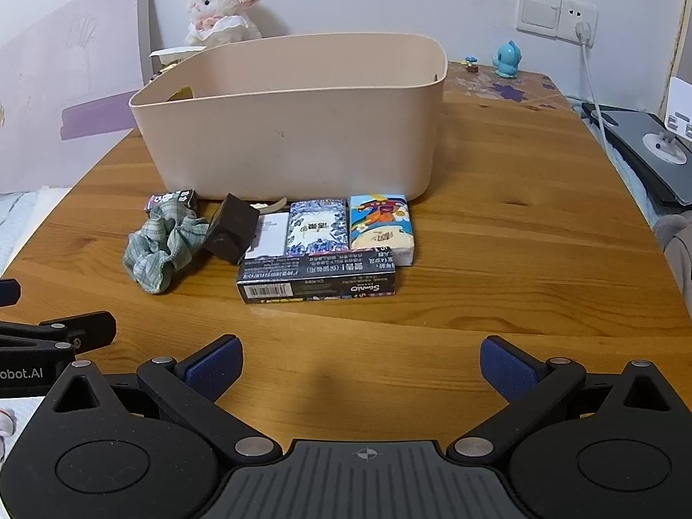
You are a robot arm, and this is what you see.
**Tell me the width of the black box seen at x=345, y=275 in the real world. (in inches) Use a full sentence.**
The black box seen at x=345, y=275 is approximately 1.3 in in width.

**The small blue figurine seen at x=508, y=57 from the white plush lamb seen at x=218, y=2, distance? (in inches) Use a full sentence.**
distance from the small blue figurine seen at x=508, y=57 to the white plush lamb seen at x=218, y=2 is roughly 21.5 in

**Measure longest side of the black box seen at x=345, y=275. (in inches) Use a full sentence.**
Physically, the black box seen at x=345, y=275 is about 4.4 in in length.

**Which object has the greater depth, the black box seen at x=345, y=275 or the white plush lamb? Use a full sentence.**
Of the black box seen at x=345, y=275 and the white plush lamb, the one farther from the camera is the white plush lamb.

